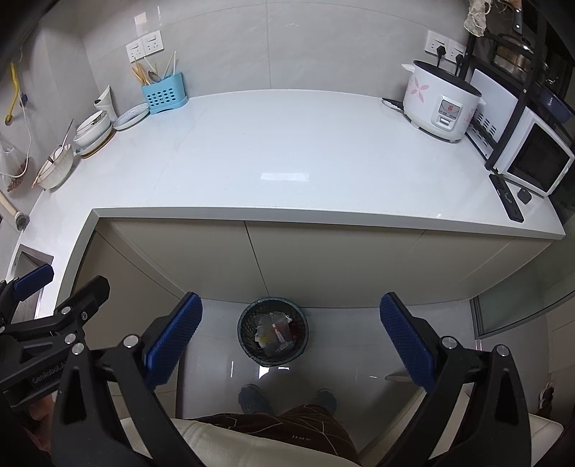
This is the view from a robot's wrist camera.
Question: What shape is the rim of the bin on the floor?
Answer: The rim of the bin is round.

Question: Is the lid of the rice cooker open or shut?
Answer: Shut

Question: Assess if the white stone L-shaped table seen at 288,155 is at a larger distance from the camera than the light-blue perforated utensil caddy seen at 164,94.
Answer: No.

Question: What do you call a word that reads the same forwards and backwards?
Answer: It is called a palindrome.

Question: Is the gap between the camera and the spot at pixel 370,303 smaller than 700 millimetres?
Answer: No.

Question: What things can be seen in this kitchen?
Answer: There is a white countertop with a rice cooker, a microwave, stacked dishes and a blue basket of utensils, plus a trash bin on the floor and black robotic grippers.

